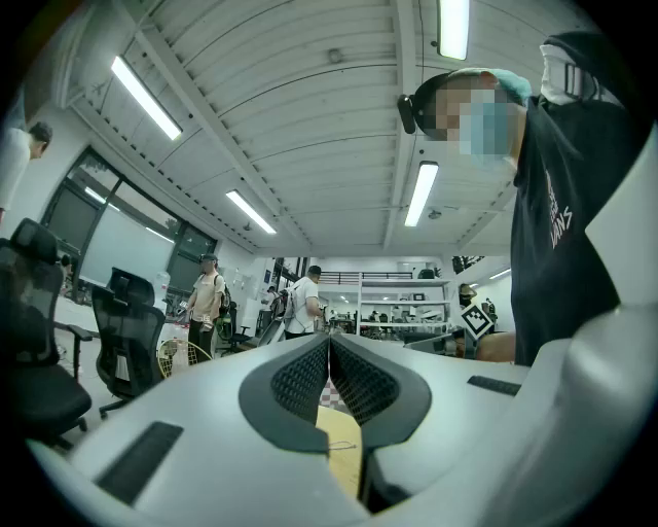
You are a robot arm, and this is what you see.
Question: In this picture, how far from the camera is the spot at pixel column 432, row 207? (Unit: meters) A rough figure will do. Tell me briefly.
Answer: Close to 2.6 meters.

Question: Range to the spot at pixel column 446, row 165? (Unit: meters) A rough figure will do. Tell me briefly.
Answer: 1.8 meters or so.

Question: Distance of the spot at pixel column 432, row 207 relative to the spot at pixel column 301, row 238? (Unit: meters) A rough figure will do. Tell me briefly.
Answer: Around 3.1 meters, point to point.

